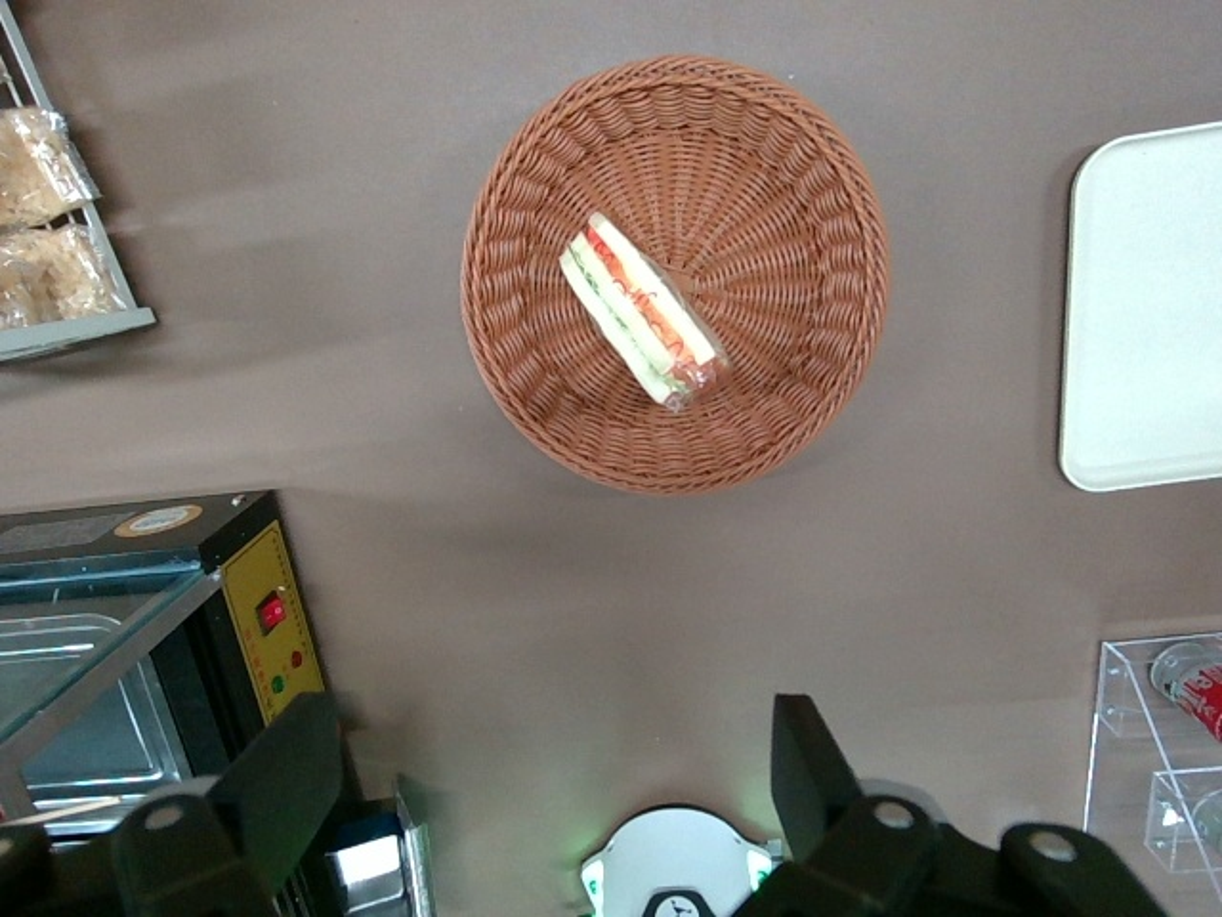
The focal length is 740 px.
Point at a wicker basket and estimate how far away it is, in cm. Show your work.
Position in the image: (781, 174)
Edge pixels: (520, 430), (829, 121)
Size in the image = sqrt((829 - 520)^2 + (430 - 121)^2) = 437 px
Physical size ≈ 29.2 cm
Distance from the camera = focal length * physical size / size in the image = 740 * 29.2 / 437 = 49.4 cm
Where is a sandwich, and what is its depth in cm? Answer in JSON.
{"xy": [644, 308], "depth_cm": 47.3}
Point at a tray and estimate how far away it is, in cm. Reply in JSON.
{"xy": [1146, 304], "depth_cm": 55.2}
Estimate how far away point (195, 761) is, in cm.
55.6
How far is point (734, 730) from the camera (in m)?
0.688
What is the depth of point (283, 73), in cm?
52.2
